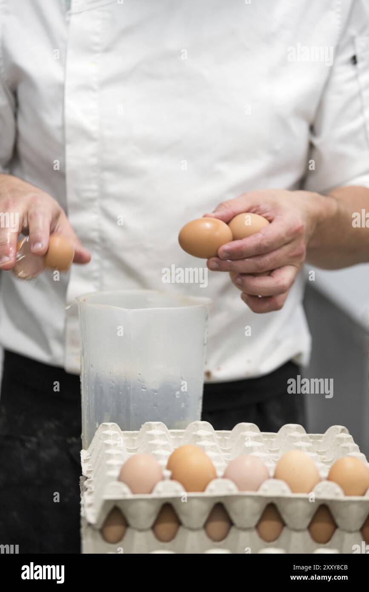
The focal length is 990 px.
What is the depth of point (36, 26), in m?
1.264
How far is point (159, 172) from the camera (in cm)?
126.5
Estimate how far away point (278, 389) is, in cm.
136.9
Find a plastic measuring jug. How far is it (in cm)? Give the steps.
Location: (141, 358)
Edge pixels: (122, 429), (159, 291)
Apparent size = √((159 − 122)² + (429 − 291)²) = 143 px
Actual size ≈ 15.5 cm
Depth = focal length × actual size ÷ apparent size = 990 × 15.5 ÷ 143 = 107.3 cm
